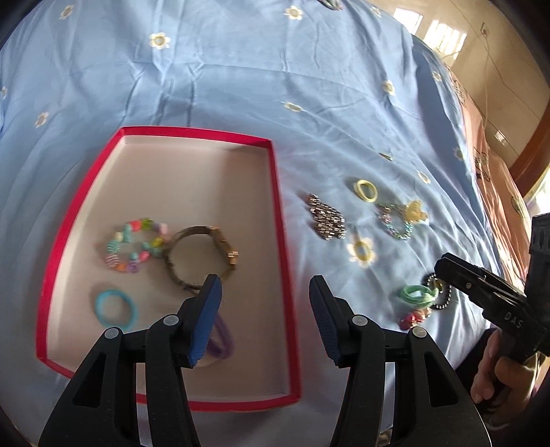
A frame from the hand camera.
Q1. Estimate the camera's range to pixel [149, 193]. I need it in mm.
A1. Around 204 mm.

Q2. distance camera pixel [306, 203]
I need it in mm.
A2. Around 249 mm.

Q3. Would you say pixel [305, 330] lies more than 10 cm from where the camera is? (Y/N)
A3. Y.

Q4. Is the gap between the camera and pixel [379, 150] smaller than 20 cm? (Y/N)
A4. N.

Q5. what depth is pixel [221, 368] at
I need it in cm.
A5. Around 13.2 cm.

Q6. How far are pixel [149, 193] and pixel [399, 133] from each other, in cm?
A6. Around 59.5 cm.

